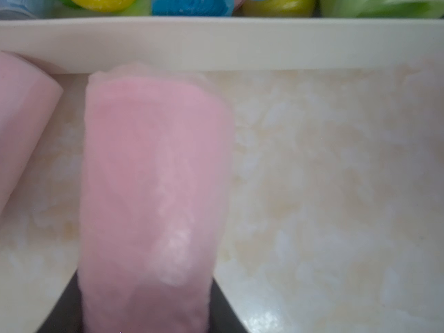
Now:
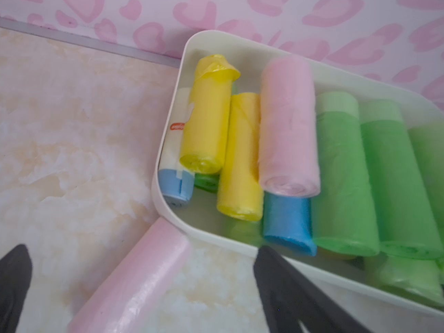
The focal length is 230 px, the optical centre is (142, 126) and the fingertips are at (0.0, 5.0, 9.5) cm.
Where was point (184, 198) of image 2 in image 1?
[16, 5]
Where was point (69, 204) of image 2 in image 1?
out of view
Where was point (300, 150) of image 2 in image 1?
out of view
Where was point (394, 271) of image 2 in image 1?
out of view
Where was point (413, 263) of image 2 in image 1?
out of view
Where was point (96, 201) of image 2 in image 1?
out of view
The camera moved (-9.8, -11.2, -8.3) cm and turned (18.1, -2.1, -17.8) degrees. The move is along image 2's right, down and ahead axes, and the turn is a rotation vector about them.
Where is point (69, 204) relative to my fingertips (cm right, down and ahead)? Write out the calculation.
In image 1: out of view, so can't triangulate
Estimated depth ≈ 27.3 cm
Right of the camera ≈ -8.6 cm
Down from the camera ≈ 8.6 cm
Offset = (right, down, depth) - fingertips = (-8.6, 8.6, 27.3) - (0.0, 5.0, 9.5) = (-8.6, 3.6, 17.8) cm
Between the fingers? no
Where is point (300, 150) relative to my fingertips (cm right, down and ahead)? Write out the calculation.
In image 1: out of view, so can't triangulate
Estimated depth ≈ 19.8 cm
Right of the camera ≈ 13.7 cm
Down from the camera ≈ 1.9 cm
Offset = (right, down, depth) - fingertips = (13.7, 1.9, 19.8) - (0.0, 5.0, 9.5) = (13.7, -3.1, 10.3) cm
Between the fingers? no
